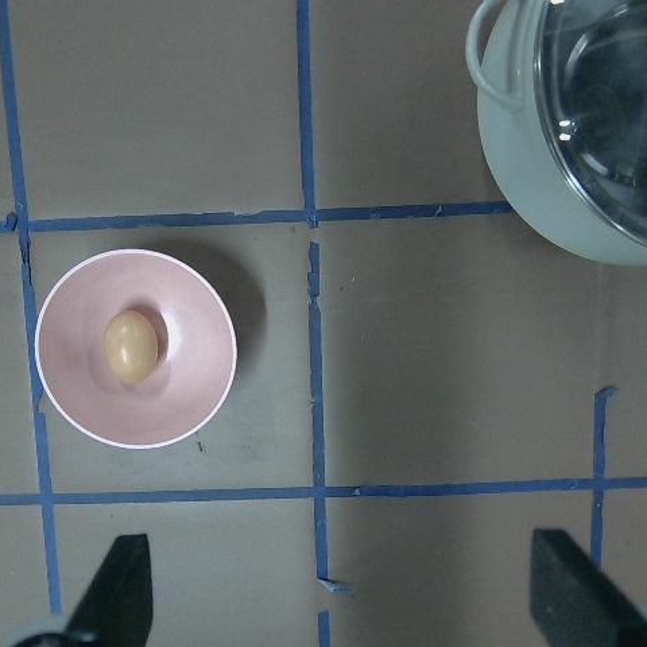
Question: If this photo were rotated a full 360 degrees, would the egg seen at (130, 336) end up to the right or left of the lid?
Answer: Left.

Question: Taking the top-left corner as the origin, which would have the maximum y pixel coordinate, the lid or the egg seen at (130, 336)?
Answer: The egg.

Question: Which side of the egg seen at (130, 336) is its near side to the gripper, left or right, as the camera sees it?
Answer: Right.

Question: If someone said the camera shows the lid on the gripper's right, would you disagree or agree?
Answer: Agree.

